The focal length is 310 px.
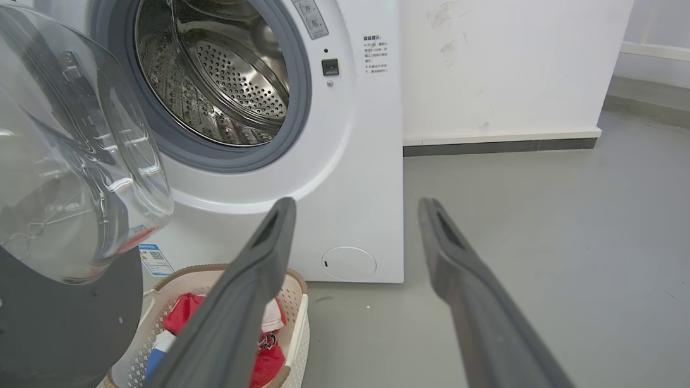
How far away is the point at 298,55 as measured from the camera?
1.410ft

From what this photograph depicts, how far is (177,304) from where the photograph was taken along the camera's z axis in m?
0.583

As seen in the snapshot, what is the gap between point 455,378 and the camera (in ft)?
1.743

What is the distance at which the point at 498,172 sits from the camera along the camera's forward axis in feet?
3.292

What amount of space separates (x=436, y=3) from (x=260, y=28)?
0.496 m

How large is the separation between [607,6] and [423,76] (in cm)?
53.3

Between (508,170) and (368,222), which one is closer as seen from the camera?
(368,222)

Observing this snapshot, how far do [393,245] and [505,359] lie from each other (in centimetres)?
55.0

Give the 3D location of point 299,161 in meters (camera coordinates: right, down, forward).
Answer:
(-0.079, -0.056, 0.532)

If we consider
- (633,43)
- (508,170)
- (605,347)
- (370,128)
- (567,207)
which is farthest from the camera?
(633,43)

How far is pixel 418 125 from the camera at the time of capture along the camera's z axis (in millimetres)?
1068

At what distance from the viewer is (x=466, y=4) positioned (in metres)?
0.852

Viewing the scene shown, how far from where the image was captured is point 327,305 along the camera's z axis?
2.249 feet

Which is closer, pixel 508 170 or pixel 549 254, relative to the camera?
pixel 549 254

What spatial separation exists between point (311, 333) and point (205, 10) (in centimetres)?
78.0

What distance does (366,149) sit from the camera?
0.481 m

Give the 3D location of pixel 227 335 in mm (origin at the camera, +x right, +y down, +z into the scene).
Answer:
(-25, 30, 67)

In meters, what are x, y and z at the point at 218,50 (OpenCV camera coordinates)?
(-0.327, -0.370, 0.797)

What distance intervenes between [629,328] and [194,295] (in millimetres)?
833

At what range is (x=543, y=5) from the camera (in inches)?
32.71

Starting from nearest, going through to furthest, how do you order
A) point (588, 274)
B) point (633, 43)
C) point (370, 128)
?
point (370, 128)
point (588, 274)
point (633, 43)

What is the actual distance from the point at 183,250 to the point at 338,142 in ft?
1.457

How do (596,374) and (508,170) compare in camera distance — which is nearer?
(596,374)
